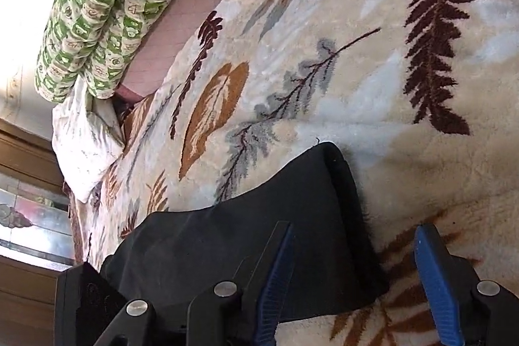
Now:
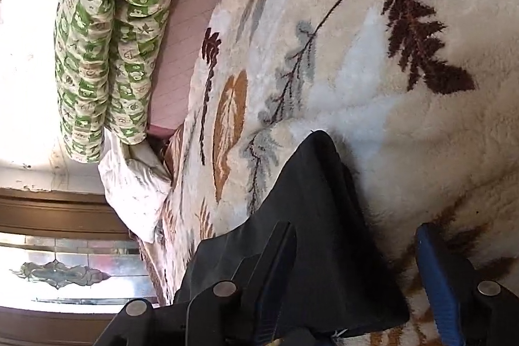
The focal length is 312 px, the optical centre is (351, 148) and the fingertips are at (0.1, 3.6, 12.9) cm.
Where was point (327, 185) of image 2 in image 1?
[333, 191]
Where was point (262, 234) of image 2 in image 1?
[242, 223]
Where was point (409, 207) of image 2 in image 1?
[397, 212]
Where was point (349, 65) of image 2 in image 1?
[364, 89]
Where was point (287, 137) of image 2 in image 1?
[289, 135]
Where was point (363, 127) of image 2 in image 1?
[369, 142]
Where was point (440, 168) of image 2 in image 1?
[431, 186]
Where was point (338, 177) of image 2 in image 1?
[347, 186]
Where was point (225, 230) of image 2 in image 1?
[182, 207]
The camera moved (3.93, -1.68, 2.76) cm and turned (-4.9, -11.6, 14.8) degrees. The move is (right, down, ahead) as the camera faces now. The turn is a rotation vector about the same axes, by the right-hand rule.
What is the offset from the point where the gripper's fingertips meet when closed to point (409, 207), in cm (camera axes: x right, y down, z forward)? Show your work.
In image 1: (397, 212)
Lens distortion: small
Without the rotation = (397, 212) rotated by (4.9, 11.6, -14.8) degrees = (475, 165)
Parallax in x = 475 - 409 = 66 px
Pixels from centre = 475 - 351 = 124 px
Depth = (focal length × move right - pixels from centre × move ahead) / parallax = (312 × 3.93 - 124 × 2.76) / 66 = (1226.16 - 342.24) / 66 = 883.92 / 66 = 13.4 cm
Right of the camera = (x - centre x) × depth / focal length = (409 - 351) × 13.4 / 312 = 2.5 cm
Down from the camera = (y - centre y) × depth / focal length = (207 - 148) × 13.4 / 312 = 2.5 cm
From the fingertips = (right, down, depth) - fingertips = (2.5, 2.5, 13.4) - (0.1, 3.6, 12.9) = (2.4, -1.1, 0.5) cm
If I closed now, would that point be between the fingertips? maybe
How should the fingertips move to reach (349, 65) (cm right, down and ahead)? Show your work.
In image 1: (364, 89)
Lens distortion: small
Without the rotation = (364, 89) rotated by (4.9, 11.6, -14.8) degrees = (409, 49)
Parallax in x = 409 - 349 = 60 px
Pixels from centre = 409 - 351 = 58 px
Depth = (focal length × move right - pixels from centre × move ahead) / parallax = (312 × 3.93 - 58 × 2.76) / 60 = (1226.16 - 160.08) / 60 = 1066.08 / 60 = 17.8 cm
Right of the camera ≈ -0.2 cm
Down from the camera ≈ -4.9 cm
From the fingertips = (right, down, depth) - fingertips = (-0.2, -4.9, 17.8) - (0.1, 3.6, 12.9) = (-0.3, -8.5, 4.9) cm
If I closed now, would that point be between the fingertips? no
